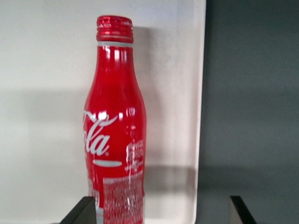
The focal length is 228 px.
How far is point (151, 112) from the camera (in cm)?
22.1
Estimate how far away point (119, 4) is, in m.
0.200
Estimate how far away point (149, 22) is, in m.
0.202
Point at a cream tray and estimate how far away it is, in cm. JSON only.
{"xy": [36, 69], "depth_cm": 21.4}
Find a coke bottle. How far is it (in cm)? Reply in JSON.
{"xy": [113, 140], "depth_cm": 17.2}
